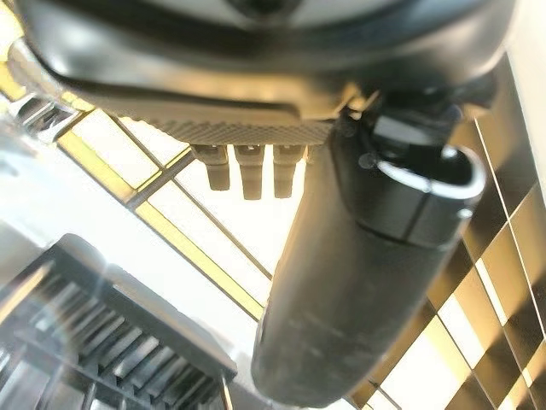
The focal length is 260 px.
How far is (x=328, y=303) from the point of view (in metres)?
0.07

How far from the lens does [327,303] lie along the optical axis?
66 mm

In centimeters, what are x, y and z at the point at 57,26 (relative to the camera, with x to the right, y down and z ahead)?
(-3.6, -3.0, 4.1)

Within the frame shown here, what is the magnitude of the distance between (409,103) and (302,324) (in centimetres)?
6.0

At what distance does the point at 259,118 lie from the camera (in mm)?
60

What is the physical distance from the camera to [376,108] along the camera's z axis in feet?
0.17

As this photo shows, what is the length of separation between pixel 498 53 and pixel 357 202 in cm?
3.4

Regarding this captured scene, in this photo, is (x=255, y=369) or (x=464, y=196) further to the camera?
(x=255, y=369)

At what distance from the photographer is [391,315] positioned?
6.2cm

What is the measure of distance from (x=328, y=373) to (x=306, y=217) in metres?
0.05

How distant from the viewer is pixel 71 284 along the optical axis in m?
0.20

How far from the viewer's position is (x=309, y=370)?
8.0cm

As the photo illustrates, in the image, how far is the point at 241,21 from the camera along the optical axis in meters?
0.04

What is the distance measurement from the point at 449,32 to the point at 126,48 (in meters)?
0.05

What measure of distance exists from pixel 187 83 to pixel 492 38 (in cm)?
5.1

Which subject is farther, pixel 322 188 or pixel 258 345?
pixel 258 345

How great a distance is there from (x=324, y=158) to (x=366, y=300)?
0.04 m

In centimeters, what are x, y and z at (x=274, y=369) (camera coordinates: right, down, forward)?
(-0.3, 5.1, 8.6)

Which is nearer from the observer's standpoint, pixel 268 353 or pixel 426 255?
pixel 426 255

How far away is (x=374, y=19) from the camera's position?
0.130 ft

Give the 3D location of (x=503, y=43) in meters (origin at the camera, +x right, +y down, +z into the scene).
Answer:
(0.036, -0.028, 0.042)
